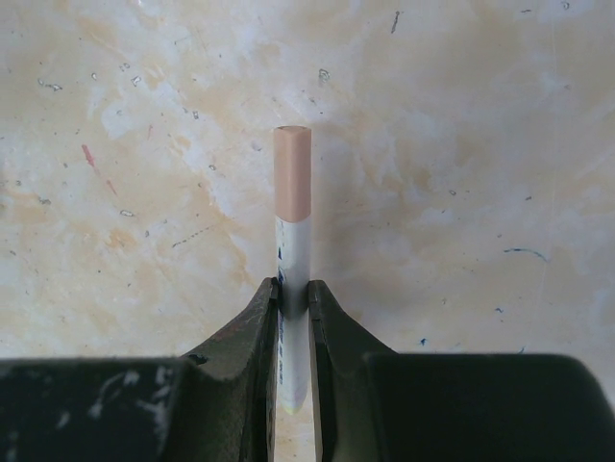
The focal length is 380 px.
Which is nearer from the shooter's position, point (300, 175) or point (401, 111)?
point (300, 175)

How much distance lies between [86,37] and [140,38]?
0.078 ft

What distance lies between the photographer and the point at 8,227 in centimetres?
18.8

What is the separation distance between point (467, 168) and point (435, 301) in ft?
0.19

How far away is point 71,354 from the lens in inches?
8.18

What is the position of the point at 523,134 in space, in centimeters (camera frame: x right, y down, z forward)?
(8.1, -3.7, 14.0)

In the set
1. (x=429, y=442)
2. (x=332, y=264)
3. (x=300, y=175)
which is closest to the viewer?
(x=429, y=442)

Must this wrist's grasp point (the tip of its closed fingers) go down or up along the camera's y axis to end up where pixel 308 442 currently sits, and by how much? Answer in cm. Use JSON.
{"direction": "down", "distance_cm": 9.2}

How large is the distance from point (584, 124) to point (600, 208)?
3.3cm

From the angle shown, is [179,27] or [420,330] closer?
[179,27]

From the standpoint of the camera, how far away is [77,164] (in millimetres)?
171

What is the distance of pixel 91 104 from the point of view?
6.34 inches

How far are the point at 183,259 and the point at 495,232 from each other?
138mm

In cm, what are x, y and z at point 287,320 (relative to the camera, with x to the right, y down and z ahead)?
(-0.7, 3.3, 14.4)

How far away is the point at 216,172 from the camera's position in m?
0.16

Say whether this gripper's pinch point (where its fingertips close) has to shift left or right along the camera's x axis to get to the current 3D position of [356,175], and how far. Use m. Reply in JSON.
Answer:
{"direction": "right", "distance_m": 0.024}

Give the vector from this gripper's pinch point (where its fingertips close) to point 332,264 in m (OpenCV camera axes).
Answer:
(0.015, -0.007, 0.018)

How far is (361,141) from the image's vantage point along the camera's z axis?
149 mm

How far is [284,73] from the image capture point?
14.6 centimetres

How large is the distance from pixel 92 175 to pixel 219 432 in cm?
16.0

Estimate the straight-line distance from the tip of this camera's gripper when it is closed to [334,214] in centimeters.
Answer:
3.4

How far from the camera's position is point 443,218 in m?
0.15

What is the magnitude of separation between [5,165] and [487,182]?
0.22 meters

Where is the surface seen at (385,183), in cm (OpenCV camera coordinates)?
(3.2, -2.1, 15.3)

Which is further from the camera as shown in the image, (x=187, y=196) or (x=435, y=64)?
(x=187, y=196)

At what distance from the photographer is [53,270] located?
0.19 m

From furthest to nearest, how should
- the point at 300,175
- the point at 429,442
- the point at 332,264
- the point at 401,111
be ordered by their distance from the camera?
the point at 332,264 > the point at 401,111 > the point at 300,175 > the point at 429,442
